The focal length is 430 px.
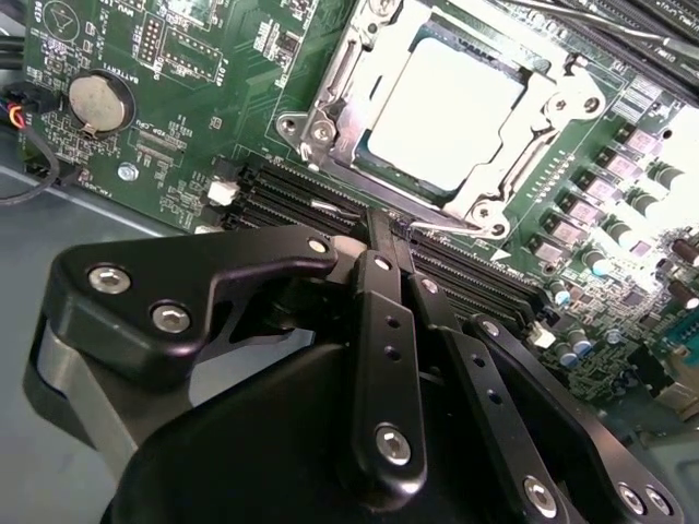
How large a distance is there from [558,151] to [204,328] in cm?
14.7

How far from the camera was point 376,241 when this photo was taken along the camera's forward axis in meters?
0.132

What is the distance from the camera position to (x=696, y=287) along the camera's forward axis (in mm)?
187

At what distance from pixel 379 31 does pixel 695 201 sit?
0.141 metres

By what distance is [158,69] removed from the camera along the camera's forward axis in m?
0.155

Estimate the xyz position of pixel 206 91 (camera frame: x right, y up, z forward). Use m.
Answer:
(-0.052, 0.062, 0.158)

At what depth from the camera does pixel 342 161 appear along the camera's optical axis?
0.163 m

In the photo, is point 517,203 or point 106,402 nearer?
point 106,402

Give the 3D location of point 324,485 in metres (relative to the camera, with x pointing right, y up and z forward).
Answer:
(-0.003, -0.032, 0.061)

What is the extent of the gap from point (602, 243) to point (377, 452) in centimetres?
16.2

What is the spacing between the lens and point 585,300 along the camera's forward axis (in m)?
0.195

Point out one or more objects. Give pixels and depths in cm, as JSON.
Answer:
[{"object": "thin bright locking lever", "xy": [453, 230], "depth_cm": 18.0}, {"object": "cpu cover", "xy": [331, 104], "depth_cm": 15.3}]

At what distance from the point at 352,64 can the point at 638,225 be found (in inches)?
5.17

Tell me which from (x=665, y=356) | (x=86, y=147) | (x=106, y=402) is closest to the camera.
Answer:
(x=106, y=402)

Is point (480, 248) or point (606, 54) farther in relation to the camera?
point (480, 248)

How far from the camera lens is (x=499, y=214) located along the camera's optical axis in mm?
175

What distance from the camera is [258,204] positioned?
17.7 centimetres

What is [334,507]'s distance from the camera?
0.059 meters
